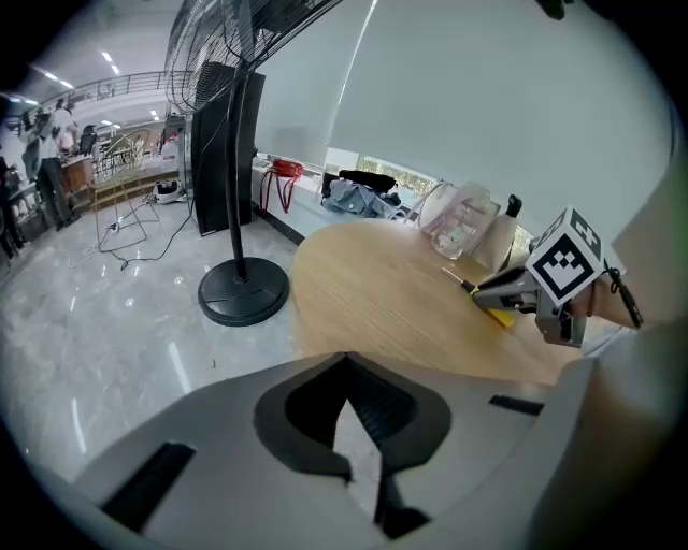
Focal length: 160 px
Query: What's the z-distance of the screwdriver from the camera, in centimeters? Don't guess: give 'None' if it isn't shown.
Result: ~24.0 centimeters
